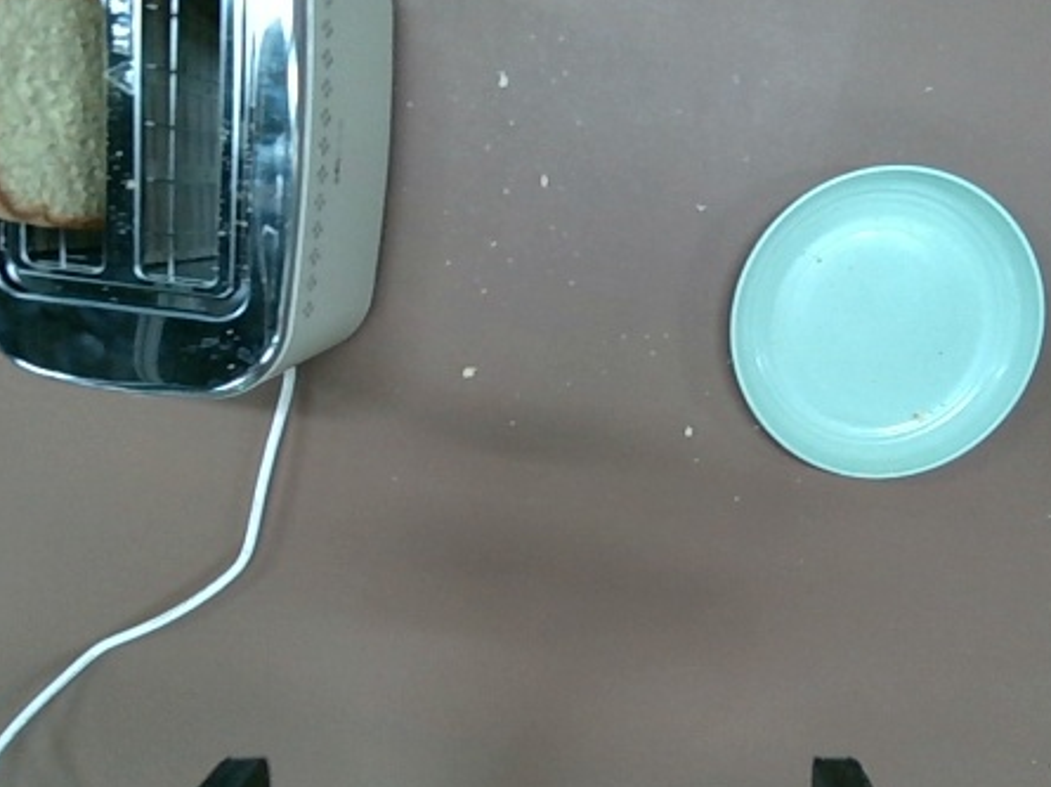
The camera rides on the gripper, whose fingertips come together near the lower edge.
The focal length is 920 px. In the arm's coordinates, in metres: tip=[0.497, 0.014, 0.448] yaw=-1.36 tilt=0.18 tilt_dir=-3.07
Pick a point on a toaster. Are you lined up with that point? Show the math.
Toaster: pixel (230, 261)
Where the gripper would land: (603, 343)
Offset right in the image ≈ -0.163 m
Offset up in the image ≈ 0.072 m
Image right, in the arm's axes = (cos(yaw), sin(yaw)) = (cos(-1.36), sin(-1.36)) = (0.209, -0.978)
Image up, in the arm's axes = (-sin(yaw), cos(yaw)) = (0.978, 0.209)
Move = offset right * image right + offset up * image up = -0.163 * (0.209, -0.978) + 0.072 * (0.978, 0.209) = (0.036, 0.174) m
Target = tip + move = (0.497, 0.014) + (0.036, 0.174) = (0.533, 0.188) m
Distance to move = sqrt(0.036^2 + 0.174^2) = 0.178 m
Lined up (within 0.02 m)? 0.178 >= 0.02, so no
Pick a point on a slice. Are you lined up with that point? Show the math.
Slice: pixel (20, 41)
Where the gripper would land: (603, 343)
Offset right in the image ≈ -0.228 m
Offset up in the image ≈ 0.162 m
Image right, in the arm's axes = (cos(yaw), sin(yaw)) = (cos(-1.36), sin(-1.36)) = (0.209, -0.978)
Image up, in the arm's axes = (-sin(yaw), cos(yaw)) = (0.978, 0.209)
Move = offset right * image right + offset up * image up = -0.228 * (0.209, -0.978) + 0.162 * (0.978, 0.209) = (0.111, 0.257) m
Target = tip + move = (0.497, 0.014) + (0.111, 0.257) = (0.608, 0.271) m
Distance to move = sqrt(0.111^2 + 0.257^2) = 0.280 m
Lined up (within 0.02 m)? 0.280 >= 0.02, so no
